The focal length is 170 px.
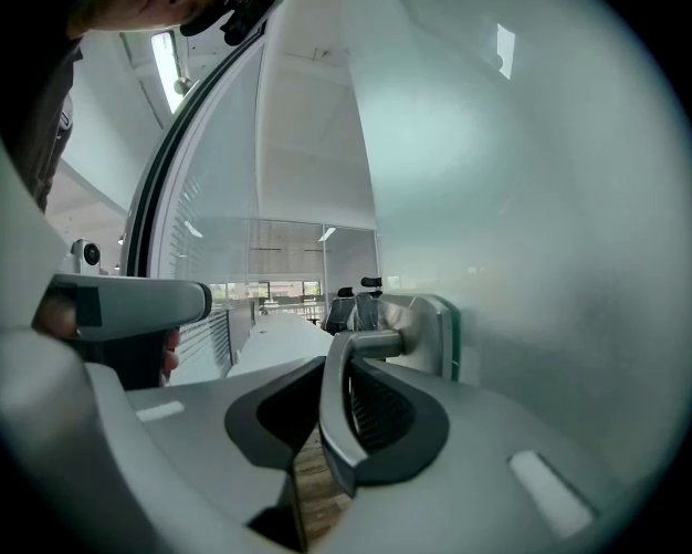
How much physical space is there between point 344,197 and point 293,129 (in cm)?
173.4

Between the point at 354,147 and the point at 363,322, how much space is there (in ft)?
10.297

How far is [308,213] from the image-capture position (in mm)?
3319

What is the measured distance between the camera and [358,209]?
3.664 meters

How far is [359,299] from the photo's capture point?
2033 mm

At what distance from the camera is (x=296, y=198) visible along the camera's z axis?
3.243m

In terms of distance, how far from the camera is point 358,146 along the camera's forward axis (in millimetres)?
2720

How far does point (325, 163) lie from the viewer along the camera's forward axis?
10.288 ft

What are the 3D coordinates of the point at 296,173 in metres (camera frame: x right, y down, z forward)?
(-1.063, -2.257, 3.208)

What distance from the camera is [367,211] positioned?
12.241 feet

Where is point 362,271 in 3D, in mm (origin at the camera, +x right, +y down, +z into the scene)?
(348, -121, 3620)

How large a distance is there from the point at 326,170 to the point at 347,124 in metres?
1.285

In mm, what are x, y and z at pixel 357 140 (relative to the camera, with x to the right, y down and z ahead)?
(219, -2506, 2579)

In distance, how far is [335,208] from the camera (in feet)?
11.437

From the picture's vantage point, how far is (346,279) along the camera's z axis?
11.564 ft
